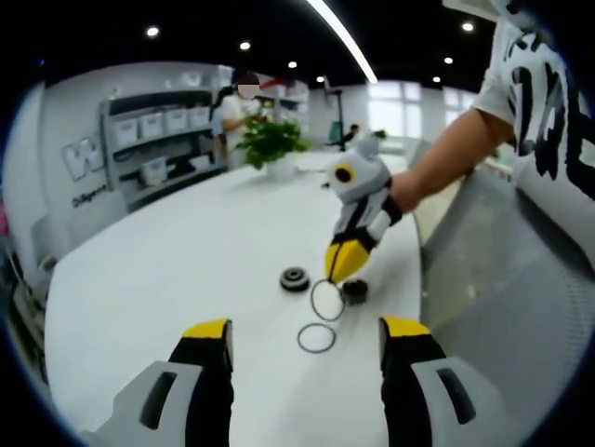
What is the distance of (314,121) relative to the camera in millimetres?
4498

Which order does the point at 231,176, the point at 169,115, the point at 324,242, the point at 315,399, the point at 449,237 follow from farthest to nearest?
the point at 169,115, the point at 231,176, the point at 324,242, the point at 449,237, the point at 315,399

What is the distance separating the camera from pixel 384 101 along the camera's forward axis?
12.435 ft

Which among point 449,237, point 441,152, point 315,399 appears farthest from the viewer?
point 449,237

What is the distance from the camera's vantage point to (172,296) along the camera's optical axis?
27.1 cm

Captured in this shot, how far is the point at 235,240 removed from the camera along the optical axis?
432 mm

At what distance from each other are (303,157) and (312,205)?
3.538ft

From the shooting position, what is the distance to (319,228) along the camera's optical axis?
0.453m

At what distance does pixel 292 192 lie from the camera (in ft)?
2.376

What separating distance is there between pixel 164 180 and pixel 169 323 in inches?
89.97

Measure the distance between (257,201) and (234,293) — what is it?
42.9cm

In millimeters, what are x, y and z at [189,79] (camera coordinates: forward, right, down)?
(1602, -1397, -1829)

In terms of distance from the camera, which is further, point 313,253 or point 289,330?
point 313,253

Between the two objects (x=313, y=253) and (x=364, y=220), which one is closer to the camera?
(x=364, y=220)

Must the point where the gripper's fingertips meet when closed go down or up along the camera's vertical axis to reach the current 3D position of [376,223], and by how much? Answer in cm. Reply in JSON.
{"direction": "up", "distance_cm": 6.5}

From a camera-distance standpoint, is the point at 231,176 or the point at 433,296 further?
the point at 231,176

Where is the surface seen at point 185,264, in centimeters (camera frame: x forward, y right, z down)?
(35.4, -24.4, 7.5)

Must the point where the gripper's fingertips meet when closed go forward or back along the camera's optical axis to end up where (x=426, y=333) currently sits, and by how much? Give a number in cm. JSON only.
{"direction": "back", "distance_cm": 4.0}

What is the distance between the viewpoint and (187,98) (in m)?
1.828

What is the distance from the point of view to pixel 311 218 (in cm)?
50.6

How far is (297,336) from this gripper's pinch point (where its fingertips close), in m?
0.119

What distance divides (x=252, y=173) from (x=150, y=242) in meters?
0.827

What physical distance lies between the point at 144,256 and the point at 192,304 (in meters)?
0.273

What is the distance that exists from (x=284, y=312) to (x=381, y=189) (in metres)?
0.206

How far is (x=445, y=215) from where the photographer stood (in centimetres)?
30.2

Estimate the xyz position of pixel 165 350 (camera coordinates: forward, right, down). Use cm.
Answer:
(17.6, -18.0, 16.1)

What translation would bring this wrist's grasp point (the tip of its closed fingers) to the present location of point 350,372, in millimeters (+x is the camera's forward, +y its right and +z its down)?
(46, 46, 91)
